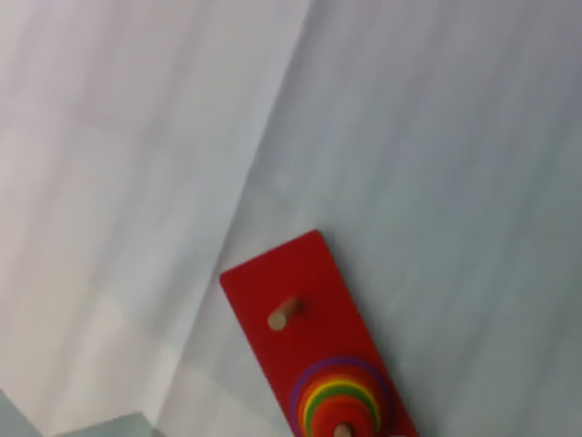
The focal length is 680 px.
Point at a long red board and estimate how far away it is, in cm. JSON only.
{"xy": [308, 272], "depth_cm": 35.2}
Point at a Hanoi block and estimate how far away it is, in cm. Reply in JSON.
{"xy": [330, 416], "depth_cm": 30.7}
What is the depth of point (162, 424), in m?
0.365
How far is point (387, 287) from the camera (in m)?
0.364
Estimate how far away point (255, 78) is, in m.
0.359
